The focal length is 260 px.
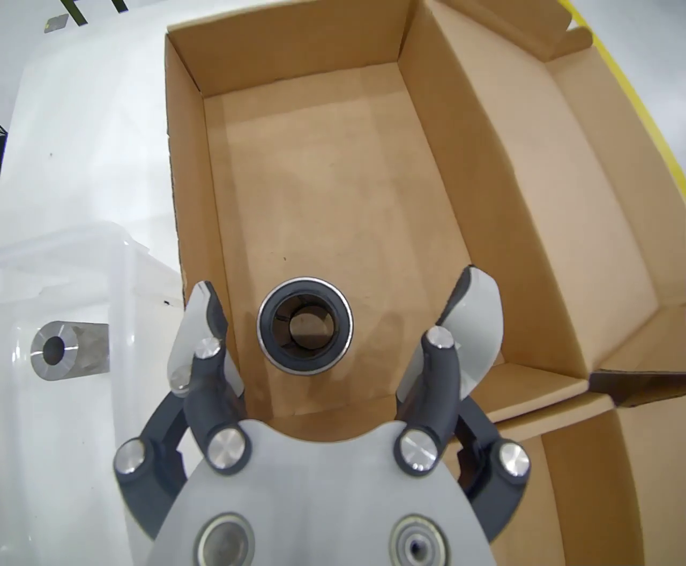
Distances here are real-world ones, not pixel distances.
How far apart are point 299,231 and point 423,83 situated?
173mm

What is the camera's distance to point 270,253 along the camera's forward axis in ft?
0.697

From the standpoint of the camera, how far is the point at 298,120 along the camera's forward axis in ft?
0.786

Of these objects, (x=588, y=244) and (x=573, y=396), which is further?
(x=588, y=244)

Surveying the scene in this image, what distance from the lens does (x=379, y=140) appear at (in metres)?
0.235

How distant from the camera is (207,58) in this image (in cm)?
21.2

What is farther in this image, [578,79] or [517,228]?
[578,79]

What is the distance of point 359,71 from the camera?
0.825 feet

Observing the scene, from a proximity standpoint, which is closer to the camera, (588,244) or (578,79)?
(588,244)

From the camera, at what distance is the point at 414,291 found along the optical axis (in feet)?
0.673

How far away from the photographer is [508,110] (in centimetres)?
18.0

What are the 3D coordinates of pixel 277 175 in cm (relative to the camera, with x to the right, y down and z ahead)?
(-5.2, -8.7, 22.8)

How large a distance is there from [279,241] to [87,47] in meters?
0.352

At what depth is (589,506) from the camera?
14.7 centimetres

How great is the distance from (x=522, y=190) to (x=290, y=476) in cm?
18.7

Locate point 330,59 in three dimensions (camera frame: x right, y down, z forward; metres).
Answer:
(-0.005, -0.206, 0.238)

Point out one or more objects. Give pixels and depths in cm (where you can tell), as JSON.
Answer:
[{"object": "grey metal cylinder", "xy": [69, 352], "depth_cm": 15.0}, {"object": "clear plastic bin", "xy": [80, 259]}]

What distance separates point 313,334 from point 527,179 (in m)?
0.179
